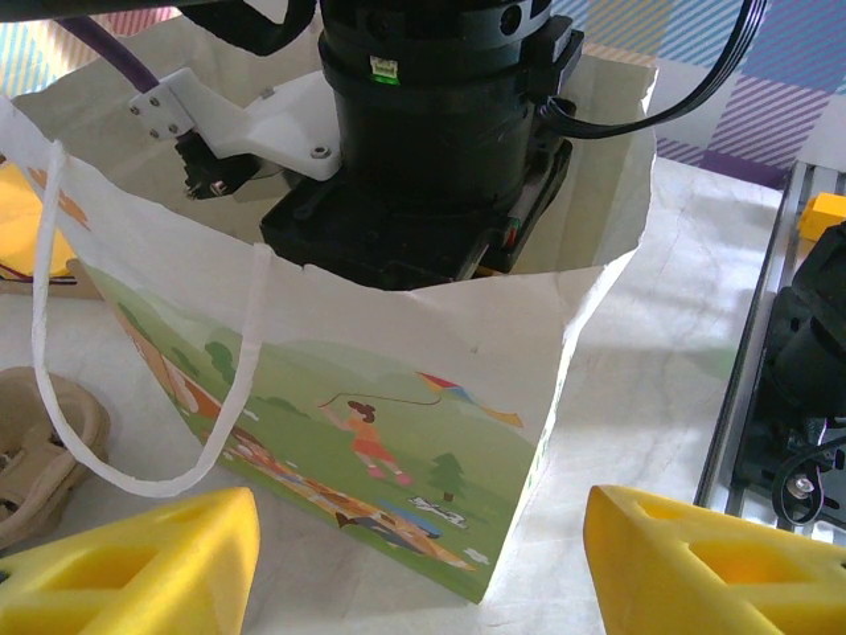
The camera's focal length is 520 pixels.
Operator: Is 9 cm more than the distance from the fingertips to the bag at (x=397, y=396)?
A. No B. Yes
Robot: B
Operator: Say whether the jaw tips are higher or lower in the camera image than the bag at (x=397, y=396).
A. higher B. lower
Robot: B
